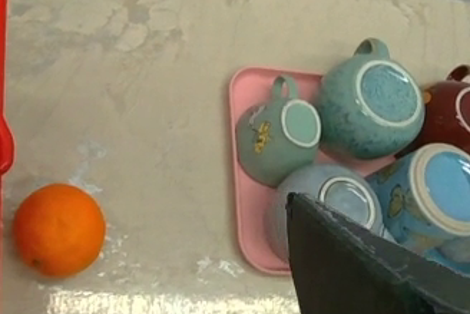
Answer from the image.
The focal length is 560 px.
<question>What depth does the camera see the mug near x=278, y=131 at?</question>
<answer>Roughly 530 mm.</answer>
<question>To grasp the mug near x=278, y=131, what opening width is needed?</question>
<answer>About 90 mm.</answer>
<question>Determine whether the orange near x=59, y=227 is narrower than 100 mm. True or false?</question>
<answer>true</answer>
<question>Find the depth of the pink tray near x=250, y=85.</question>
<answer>About 609 mm.</answer>
